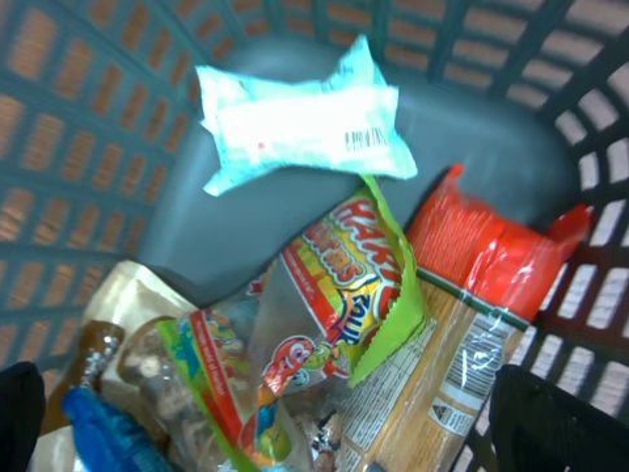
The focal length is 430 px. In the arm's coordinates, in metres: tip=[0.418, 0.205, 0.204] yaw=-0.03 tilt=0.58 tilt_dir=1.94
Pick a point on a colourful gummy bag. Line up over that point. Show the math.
Colourful gummy bag: pixel (345, 289)
Where the gripper would land: (314, 328)
Gap right in the image ≈ 0.014 m
Gap up in the image ≈ 0.017 m
Image right, in the arm's axes = (cos(yaw), sin(yaw)) = (cos(-0.03), sin(-0.03)) = (1.000, -0.030)
Image up, in the arm's axes = (-sin(yaw), cos(yaw)) = (0.030, 1.000)
Move = gap right · image right + gap up · image up = 0.014 · (1.000, -0.030) + 0.017 · (0.030, 1.000) = (0.015, 0.017) m
Goal = tip + move = (0.418, 0.205) + (0.015, 0.017) = (0.433, 0.222) m
Distance to move = √(0.015² + 0.017²) = 0.023 m
Lined up before moving (within 0.02 m)? 0.023 ≥ 0.02, so no
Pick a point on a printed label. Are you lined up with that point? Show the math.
Printed label: pixel (456, 380)
Where the gripper would land: (314, 328)
Gap right in the image ≈ 0.066 m
Gap up in the image ≈ -0.027 m
Image right, in the arm's axes = (cos(yaw), sin(yaw)) = (cos(-0.03), sin(-0.03)) = (1.000, -0.030)
Image up, in the arm's axes = (-sin(yaw), cos(yaw)) = (0.030, 1.000)
Move = gap right · image right + gap up · image up = 0.066 · (1.000, -0.030) + (-0.027) · (0.030, 1.000) = (0.065, -0.029) m
Goal = tip + move = (0.418, 0.205) + (0.065, -0.029) = (0.483, 0.176) m
Distance to move = √(0.065² + (-0.029)²) = 0.071 m
Lined up (within 0.02 m)? 0.071 ≥ 0.02, so no
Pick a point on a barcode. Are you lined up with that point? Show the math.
Barcode: pixel (367, 138)
Where the gripper would land: (314, 328)
Gap right in the image ≈ 0.025 m
Gap up in the image ≈ 0.098 m
Image right, in the arm's axes = (cos(yaw), sin(yaw)) = (cos(-0.03), sin(-0.03)) = (1.000, -0.030)
Image up, in the arm's axes = (-sin(yaw), cos(yaw)) = (0.030, 1.000)
Move = gap right · image right + gap up · image up = 0.025 · (1.000, -0.030) + 0.098 · (0.030, 1.000) = (0.028, 0.097) m
Goal = tip + move = (0.418, 0.205) + (0.028, 0.097) = (0.446, 0.302) m
Distance to move = √(0.028² + 0.097²) = 0.101 m
Lined up (within 0.02 m)? 0.101 ≥ 0.02, so no
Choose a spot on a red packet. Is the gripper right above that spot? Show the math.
Red packet: pixel (495, 249)
Where the gripper would land: (314, 328)
Gap right in the image ≈ 0.085 m
Gap up in the image ≈ 0.038 m
Image right, in the arm's axes = (cos(yaw), sin(yaw)) = (cos(-0.03), sin(-0.03)) = (1.000, -0.030)
Image up, in the arm's axes = (-sin(yaw), cos(yaw)) = (0.030, 1.000)
Move = gap right · image right + gap up · image up = 0.085 · (1.000, -0.030) + 0.038 · (0.030, 1.000) = (0.086, 0.035) m
Goal = tip + move = (0.418, 0.205) + (0.086, 0.035) = (0.504, 0.240) m
Distance to move = √(0.086² + 0.035²) = 0.093 m
Lined up (within 0.02 m)? 0.093 ≥ 0.02, so no
